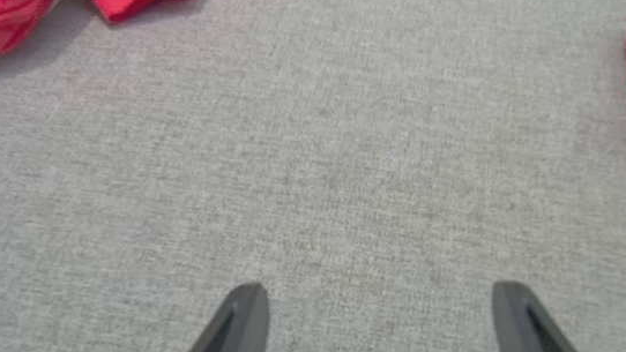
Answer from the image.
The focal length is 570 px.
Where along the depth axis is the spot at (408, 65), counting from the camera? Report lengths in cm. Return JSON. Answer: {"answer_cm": 19.8}
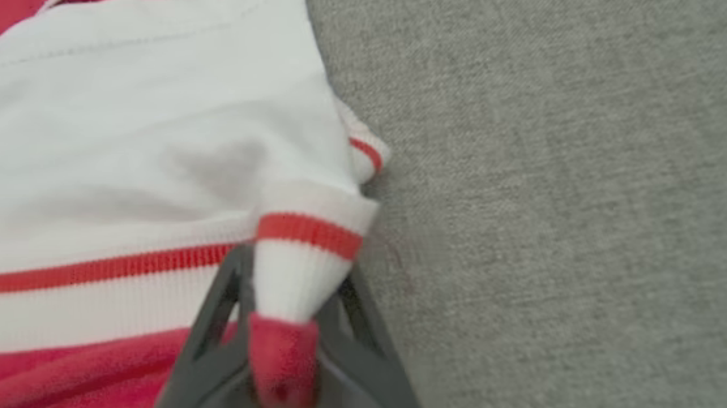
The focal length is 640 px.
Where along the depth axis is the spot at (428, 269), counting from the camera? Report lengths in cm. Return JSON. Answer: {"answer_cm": 12.1}
